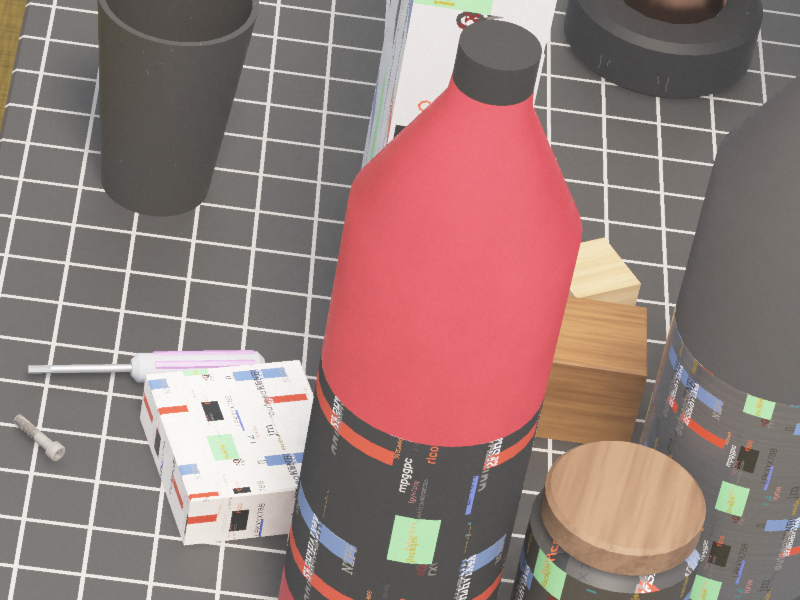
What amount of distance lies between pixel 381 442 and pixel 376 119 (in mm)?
282

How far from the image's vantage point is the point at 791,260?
1257mm

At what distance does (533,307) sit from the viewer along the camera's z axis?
122.1 centimetres

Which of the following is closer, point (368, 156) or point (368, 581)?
point (368, 581)

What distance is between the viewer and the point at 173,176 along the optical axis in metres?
1.558

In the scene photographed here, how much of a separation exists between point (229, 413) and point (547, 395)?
0.477 ft

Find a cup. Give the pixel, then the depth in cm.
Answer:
[167, 96], 152.0 cm

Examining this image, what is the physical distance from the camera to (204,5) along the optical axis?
1563 millimetres

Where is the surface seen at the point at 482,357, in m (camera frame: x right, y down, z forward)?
(0.030, 0.021, 1.227)

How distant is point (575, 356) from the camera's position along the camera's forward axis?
1.471 m

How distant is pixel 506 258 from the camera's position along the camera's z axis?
1.204 meters

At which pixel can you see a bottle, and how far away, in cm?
[437,343], 122.1 cm

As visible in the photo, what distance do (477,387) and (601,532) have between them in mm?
98

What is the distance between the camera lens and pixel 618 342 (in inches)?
58.39

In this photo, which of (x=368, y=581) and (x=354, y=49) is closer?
(x=368, y=581)

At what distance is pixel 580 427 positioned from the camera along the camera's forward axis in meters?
1.491

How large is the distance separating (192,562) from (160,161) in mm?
228

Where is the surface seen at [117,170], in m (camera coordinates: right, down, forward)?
(-0.133, -0.061, 1.564)
